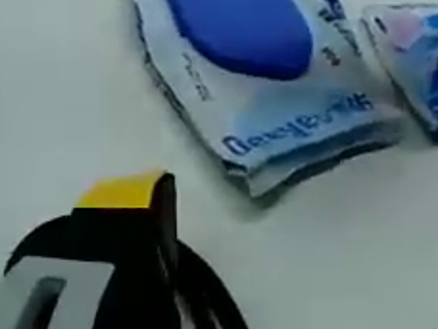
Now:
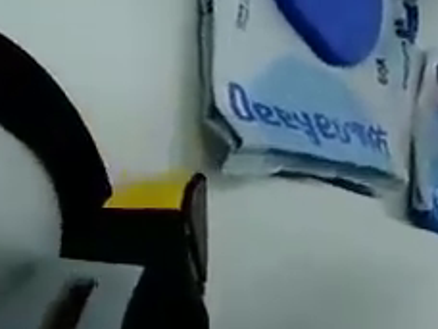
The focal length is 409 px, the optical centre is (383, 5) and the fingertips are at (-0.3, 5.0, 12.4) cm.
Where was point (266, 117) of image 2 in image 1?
[258, 143]
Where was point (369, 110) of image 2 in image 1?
[339, 88]
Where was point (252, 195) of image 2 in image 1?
[293, 201]
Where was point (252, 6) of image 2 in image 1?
[206, 81]
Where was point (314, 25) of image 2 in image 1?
[260, 62]
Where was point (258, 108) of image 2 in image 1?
[251, 141]
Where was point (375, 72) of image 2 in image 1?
[326, 60]
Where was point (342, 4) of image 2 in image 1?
[272, 32]
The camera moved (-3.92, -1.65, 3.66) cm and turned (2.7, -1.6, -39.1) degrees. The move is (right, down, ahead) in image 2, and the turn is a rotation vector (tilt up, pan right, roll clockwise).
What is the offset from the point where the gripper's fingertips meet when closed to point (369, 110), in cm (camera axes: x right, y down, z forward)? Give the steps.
Same point in image 1: (339, 88)
Lens distortion: small
Without the rotation = (339, 88) rotated by (-2.7, 1.6, 39.1) degrees = (300, 63)
Shift in x = 300 - 369 = -69 px
Pixels from centre = 300 - 383 = -83 px
Depth = (focal length * move right - pixels from centre * move ahead) / shift = (409 * (-3.92) - (-83) * 3.66) / (-69) = (-1603.28 - (-303.78)) / (-69) = -1299.5 / (-69) = 18.8 cm
Right of the camera ~ -0.6 cm
Down from the camera ~ 5.0 cm
From the fingertips = (right, down, depth) - fingertips = (-0.6, 5.0, 18.8) - (-0.3, 5.0, 12.4) = (-0.3, 0.0, 6.4) cm
Between the fingers? no
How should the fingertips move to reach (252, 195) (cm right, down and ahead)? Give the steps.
Same point in image 1: (293, 201)
Lens distortion: too large to triangulate
Estimated depth ~ 13.3 cm
Right of the camera ~ -4.8 cm
Down from the camera ~ 7.0 cm
From the fingertips = (right, down, depth) - fingertips = (-4.8, 7.0, 13.3) - (-0.3, 5.0, 12.4) = (-4.5, 2.0, 0.9) cm
Between the fingers? no
